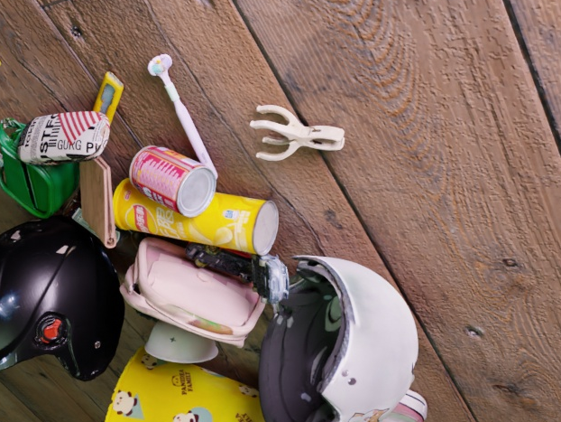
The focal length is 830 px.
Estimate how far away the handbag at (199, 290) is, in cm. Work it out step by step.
Edge pixels: (130, 266), (256, 323)
True size across the view ~ 18.1 cm
Size in pixels = sqrt((256 - 130)**2 + (323 - 266)**2) = 138 px
Distance = focal length * true size / size in pixels = 830 * 18.1 / 138 = 108.9 cm
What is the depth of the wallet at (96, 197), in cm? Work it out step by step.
Edge pixels: (99, 156), (108, 249)
True size across the view ~ 12.4 cm
Size in pixels = sqrt((108 - 99)**2 + (249 - 156)**2) = 93 px
Distance = focal length * true size / size in pixels = 830 * 12.4 / 93 = 110.7 cm
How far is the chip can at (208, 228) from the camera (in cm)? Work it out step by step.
Edge pixels: (112, 202), (278, 229)
True size across the view ~ 21.7 cm
Size in pixels = sqrt((278 - 112)**2 + (229 - 202)**2) = 168 px
Distance = focal length * true size / size in pixels = 830 * 21.7 / 168 = 107.2 cm
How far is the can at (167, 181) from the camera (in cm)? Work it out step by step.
Edge pixels: (132, 160), (212, 199)
True size across the view ~ 11.0 cm
Size in pixels = sqrt((212 - 132)**2 + (199 - 160)**2) = 89 px
Distance = focal length * true size / size in pixels = 830 * 11.0 / 89 = 102.6 cm
